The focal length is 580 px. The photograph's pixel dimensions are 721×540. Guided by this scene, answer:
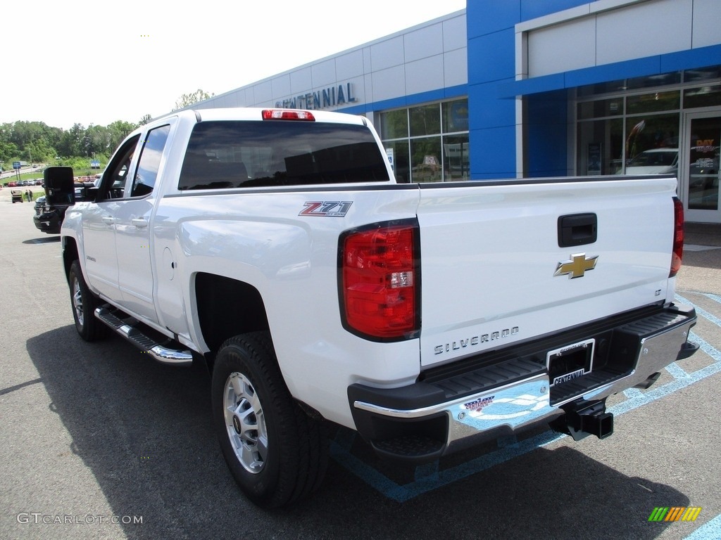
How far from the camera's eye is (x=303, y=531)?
9.52 feet

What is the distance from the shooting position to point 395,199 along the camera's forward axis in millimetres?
2271

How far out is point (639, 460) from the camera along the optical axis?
11.3 ft

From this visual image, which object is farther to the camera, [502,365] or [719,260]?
[719,260]

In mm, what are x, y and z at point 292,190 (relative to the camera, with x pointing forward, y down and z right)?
(2740, -373, -320)

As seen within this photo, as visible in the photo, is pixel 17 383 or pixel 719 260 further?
pixel 719 260

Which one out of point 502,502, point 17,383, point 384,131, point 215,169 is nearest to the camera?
point 502,502

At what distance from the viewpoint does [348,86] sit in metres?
21.2

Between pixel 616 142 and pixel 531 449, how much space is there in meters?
12.9

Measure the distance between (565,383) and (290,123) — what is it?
2.82 m

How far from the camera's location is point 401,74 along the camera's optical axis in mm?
19031

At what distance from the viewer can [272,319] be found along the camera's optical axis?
274 cm

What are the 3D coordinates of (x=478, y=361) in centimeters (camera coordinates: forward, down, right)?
(255, 40, 52)

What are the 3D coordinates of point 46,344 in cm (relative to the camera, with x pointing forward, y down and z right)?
(642, 83, -347)

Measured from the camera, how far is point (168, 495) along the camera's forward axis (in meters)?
3.27

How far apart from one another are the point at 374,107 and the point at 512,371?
741 inches

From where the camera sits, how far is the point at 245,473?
3.13 meters

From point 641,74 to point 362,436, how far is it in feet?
36.8

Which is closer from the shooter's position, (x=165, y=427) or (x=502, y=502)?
(x=502, y=502)

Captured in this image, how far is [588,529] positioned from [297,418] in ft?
4.98

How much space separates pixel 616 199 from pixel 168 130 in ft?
9.98

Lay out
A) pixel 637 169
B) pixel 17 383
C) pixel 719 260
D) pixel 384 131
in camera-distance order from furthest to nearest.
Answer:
pixel 384 131
pixel 637 169
pixel 719 260
pixel 17 383

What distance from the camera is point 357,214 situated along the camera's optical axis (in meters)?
2.30
